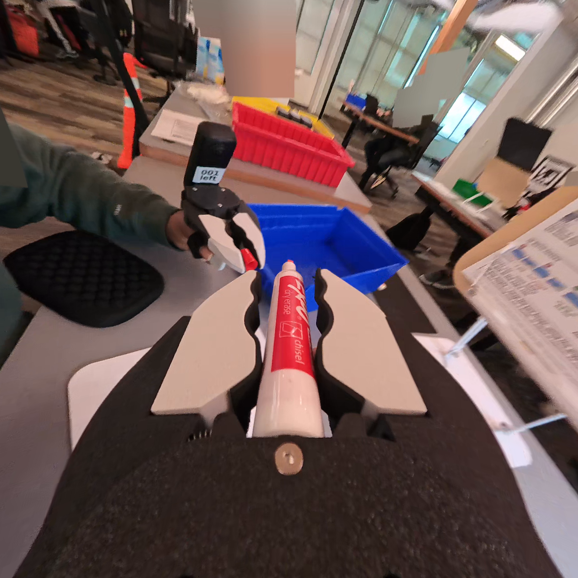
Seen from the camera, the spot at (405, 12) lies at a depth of 4.814 metres.
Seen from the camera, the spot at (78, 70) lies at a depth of 3.093 metres.
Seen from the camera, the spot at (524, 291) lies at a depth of 0.338 metres.
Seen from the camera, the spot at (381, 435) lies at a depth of 0.062 metres.
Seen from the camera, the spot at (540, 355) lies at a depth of 0.304 metres.
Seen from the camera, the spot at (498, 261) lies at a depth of 0.373 metres.
